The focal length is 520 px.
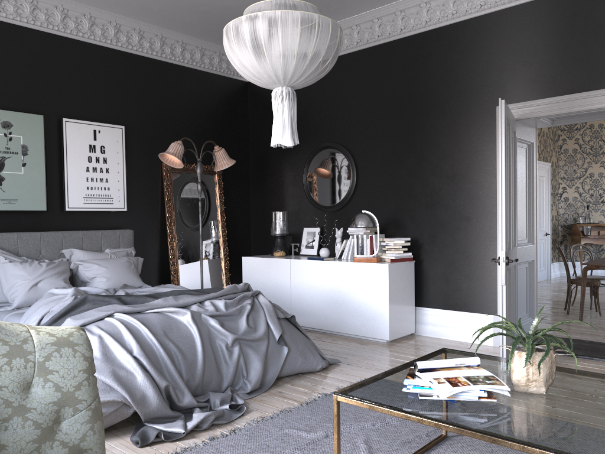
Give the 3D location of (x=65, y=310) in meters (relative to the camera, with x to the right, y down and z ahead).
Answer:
(-1.81, 0.56, 4.01)

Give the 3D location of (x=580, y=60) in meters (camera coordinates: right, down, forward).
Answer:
(2.63, -1.68, 4.95)

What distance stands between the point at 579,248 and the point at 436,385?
34.7ft

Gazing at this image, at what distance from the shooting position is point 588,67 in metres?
4.91

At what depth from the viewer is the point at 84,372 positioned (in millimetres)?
2010

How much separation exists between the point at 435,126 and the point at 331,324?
2606mm

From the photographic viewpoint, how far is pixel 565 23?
503 centimetres

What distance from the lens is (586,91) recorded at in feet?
16.1

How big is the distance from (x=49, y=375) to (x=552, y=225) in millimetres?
11768

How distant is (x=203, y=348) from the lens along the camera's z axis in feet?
13.2

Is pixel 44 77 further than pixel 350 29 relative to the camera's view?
No

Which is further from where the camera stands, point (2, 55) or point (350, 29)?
point (350, 29)

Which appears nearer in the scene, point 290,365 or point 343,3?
point 290,365

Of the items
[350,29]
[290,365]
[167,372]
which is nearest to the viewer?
[167,372]

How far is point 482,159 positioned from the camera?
18.5 feet

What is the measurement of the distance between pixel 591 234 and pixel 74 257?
10.5 meters

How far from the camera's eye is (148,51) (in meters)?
6.74

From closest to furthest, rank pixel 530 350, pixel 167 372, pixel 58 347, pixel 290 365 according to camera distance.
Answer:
pixel 58 347
pixel 530 350
pixel 167 372
pixel 290 365

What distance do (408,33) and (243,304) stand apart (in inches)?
150

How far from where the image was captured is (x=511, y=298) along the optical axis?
4897 mm

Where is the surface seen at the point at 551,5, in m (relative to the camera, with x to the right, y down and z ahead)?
(2.43, -2.27, 5.11)

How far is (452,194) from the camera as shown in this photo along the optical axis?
5.87 m

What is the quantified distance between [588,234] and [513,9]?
7514 millimetres
